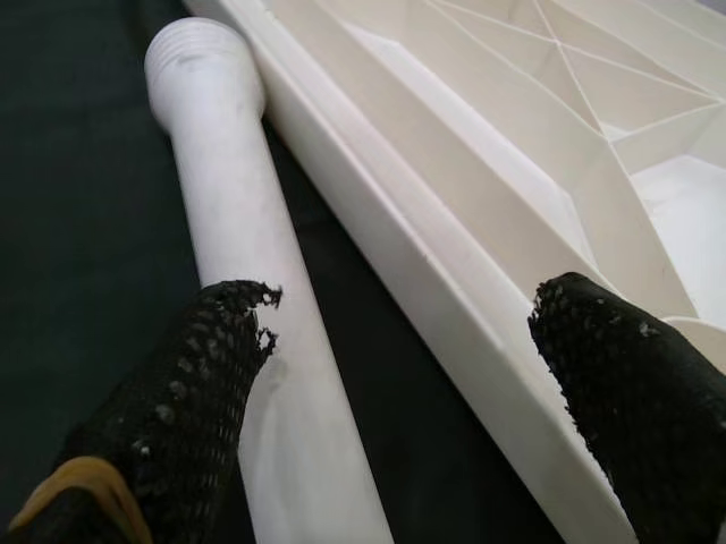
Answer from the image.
Work out whether pixel <42, 236> or pixel <566, 189> is the more distant one.
pixel <566, 189>

Give the depth of pixel <212, 49> relative to the camera. Report lengths in centimetres. Just the number.
17.9

Which is the more distant of pixel <300, 142> and pixel <30, 416>?
pixel <300, 142>

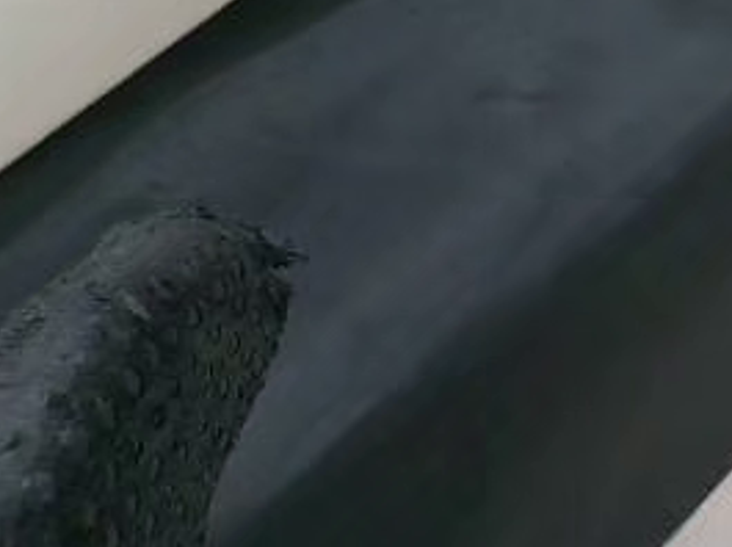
Work out whether pixel <81, 426> or pixel <227, 338> is the more distant one.
pixel <227, 338>

Give the depth of pixel <410, 186> relative to the camera. Report lengths in centimetres. Just the number.
21.9

Which is the more distant of pixel <6, 100> and pixel <125, 495>?
pixel <6, 100>

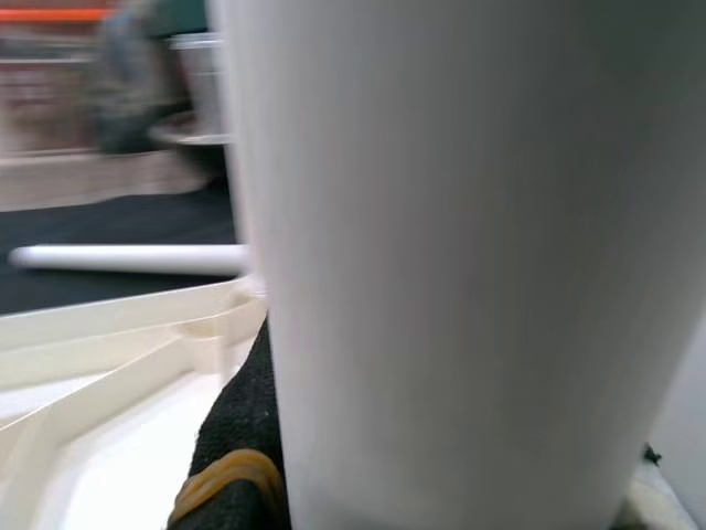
Work out whether pixel <623, 391> or pixel <554, 84> is the more distant one.
pixel <623, 391>

Give the depth of pixel <632, 301> relative to the camera. Report lengths in centimetres. Just the number.
5.3

Which is the more distant of pixel <655, 342> and pixel <280, 55>?
pixel <655, 342>

